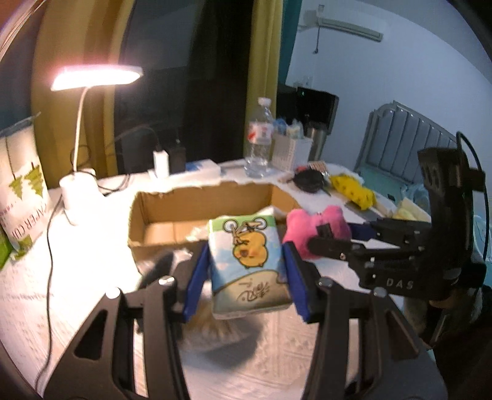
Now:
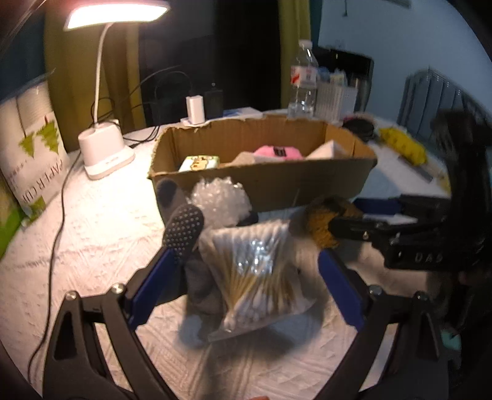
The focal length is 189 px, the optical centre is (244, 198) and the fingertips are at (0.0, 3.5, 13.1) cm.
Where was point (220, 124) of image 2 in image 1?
[181, 191]
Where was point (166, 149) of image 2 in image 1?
[138, 215]
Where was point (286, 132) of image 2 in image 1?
[235, 197]
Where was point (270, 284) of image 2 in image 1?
[212, 322]
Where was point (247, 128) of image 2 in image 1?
[203, 195]
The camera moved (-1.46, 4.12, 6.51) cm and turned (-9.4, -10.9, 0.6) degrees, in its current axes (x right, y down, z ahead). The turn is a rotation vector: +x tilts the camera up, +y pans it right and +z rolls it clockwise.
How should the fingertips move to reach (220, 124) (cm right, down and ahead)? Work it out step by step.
Match in image 1: (181, 191)
Lens distortion: too large to triangulate
Depth by eye ≈ 25.3 cm
Right of the camera ≈ -3.4 cm
Down from the camera ≈ -10.6 cm
From the fingertips = (right, down, depth) - fingertips = (-3.4, -10.6, 25.3) - (0.0, 3.5, 13.1) = (-3.4, -14.1, 12.2) cm
Between the fingers? no
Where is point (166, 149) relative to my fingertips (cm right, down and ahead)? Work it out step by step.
Match in image 1: (138, 215)
Lens distortion: too large to triangulate
Depth by eye ≈ 22.6 cm
Right of the camera ≈ -10.1 cm
Down from the camera ≈ -6.4 cm
From the fingertips = (right, down, depth) - fingertips = (-10.1, -6.4, 22.6) - (0.0, 3.5, 13.1) = (-10.1, -9.9, 9.5) cm
Between the fingers? no
